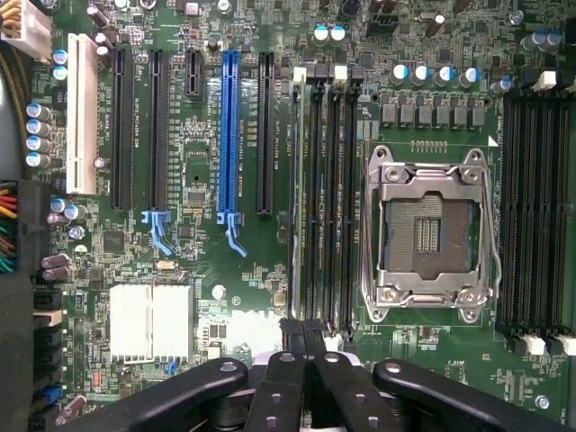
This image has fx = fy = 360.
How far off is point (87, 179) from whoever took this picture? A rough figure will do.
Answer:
about 19 centimeters
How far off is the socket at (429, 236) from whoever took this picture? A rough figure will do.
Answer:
about 21 centimeters
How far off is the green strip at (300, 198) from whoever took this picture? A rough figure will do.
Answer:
about 21 centimeters
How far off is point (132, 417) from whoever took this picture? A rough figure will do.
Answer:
about 8 centimeters
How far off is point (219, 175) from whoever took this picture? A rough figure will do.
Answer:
about 21 centimeters
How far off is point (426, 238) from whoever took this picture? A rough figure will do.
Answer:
about 21 centimeters
